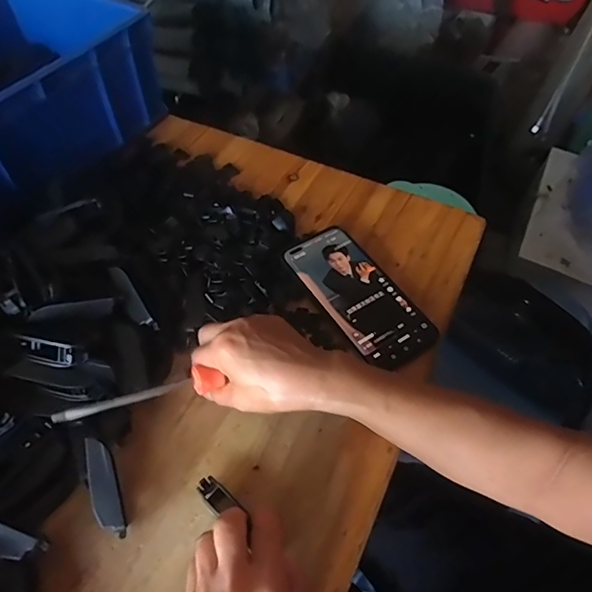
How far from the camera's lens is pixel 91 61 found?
1.697ft

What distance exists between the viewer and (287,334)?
0.354 m

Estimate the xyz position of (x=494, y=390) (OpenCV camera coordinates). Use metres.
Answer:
(0.267, 0.128, 0.612)

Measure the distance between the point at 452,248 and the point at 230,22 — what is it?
638 mm

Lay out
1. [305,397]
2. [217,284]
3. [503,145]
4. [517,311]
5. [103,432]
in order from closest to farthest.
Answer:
[305,397] < [103,432] < [217,284] < [517,311] < [503,145]

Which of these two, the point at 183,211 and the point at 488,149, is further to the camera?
the point at 488,149

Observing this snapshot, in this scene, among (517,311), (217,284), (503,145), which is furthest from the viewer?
(503,145)

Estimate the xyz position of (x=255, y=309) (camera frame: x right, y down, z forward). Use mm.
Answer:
(-39, 13, 448)

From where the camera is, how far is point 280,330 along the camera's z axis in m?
0.358

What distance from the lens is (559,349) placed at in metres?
0.573

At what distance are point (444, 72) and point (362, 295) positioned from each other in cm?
100.0

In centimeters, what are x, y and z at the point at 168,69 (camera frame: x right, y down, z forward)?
(-20.7, -36.9, 79.2)

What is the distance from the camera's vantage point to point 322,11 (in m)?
1.150

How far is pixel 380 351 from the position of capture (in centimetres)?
41.2

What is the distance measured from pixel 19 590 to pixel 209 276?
28.3 centimetres

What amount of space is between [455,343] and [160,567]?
47.2 cm

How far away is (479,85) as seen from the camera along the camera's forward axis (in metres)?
1.158

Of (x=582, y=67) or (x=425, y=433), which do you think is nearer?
(x=425, y=433)

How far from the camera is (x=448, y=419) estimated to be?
0.332 meters

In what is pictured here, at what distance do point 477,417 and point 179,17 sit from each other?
0.752 metres

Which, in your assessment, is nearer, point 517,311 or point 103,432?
point 103,432

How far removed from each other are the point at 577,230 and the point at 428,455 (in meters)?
0.645

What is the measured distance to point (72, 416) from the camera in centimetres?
32.4
